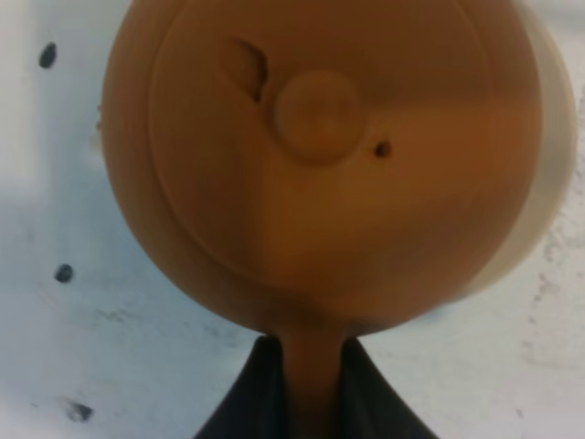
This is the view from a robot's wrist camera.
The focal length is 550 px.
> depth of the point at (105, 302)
It's roughly 220 millimeters from the lens.
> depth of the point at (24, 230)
It's roughly 219 millimeters from the lens.
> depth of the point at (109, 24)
It's roughly 191 millimeters from the lens.
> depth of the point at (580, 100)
It's roughly 166 millimeters from the lens.
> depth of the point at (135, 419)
It's roughly 231 millimeters from the lens.
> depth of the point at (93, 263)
It's roughly 217 millimeters from the lens.
